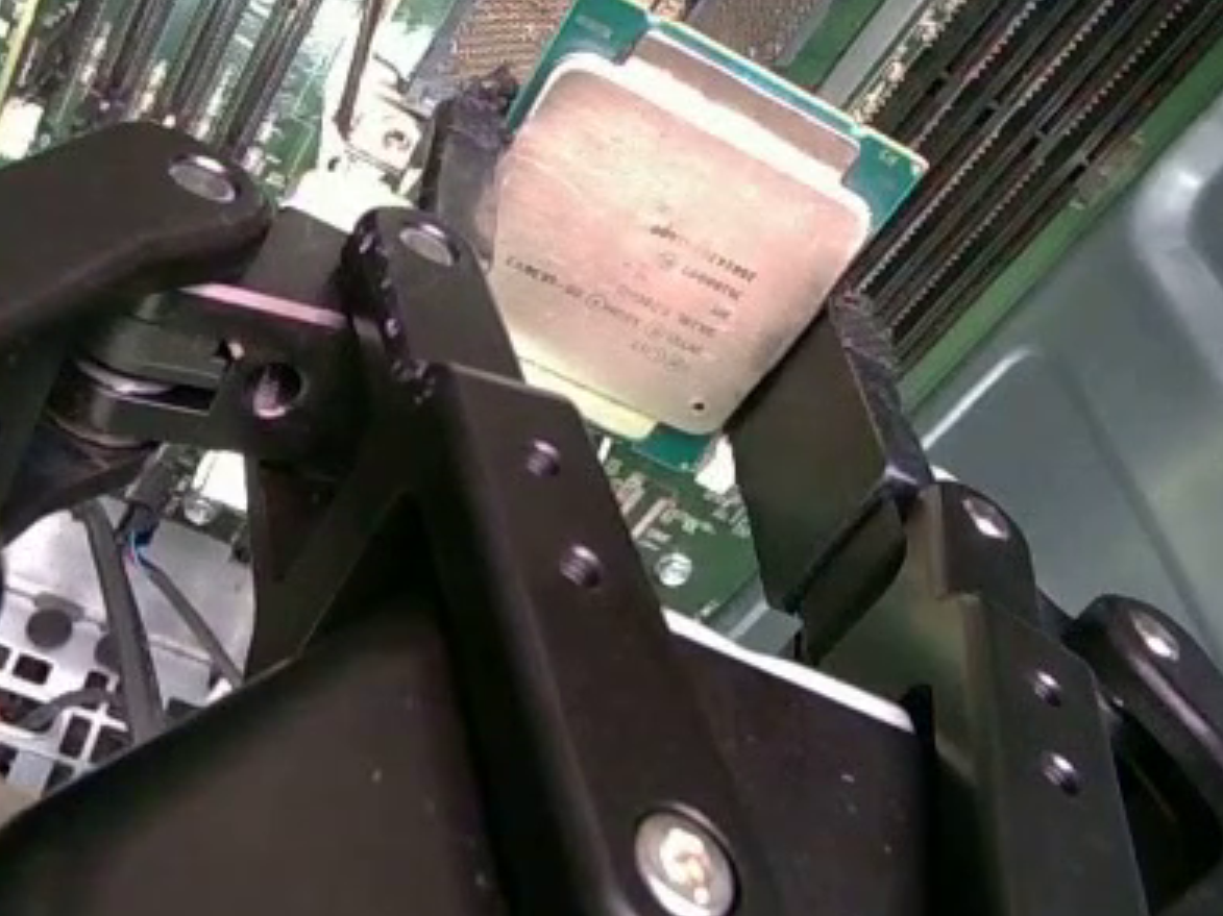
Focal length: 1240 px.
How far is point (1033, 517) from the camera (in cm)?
20.4
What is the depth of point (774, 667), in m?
0.094
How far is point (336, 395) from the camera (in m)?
0.111
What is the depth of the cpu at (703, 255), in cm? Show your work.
Actual span ≈ 4.3 cm
Edge pixels: (510, 143), (812, 319)
Span in pixels = √((812 − 510)² + (319 − 143)²) = 350 px
Distance from the camera = focal length × actual span ÷ span in pixels = 1240 × 4.3 ÷ 350 = 15.2 cm
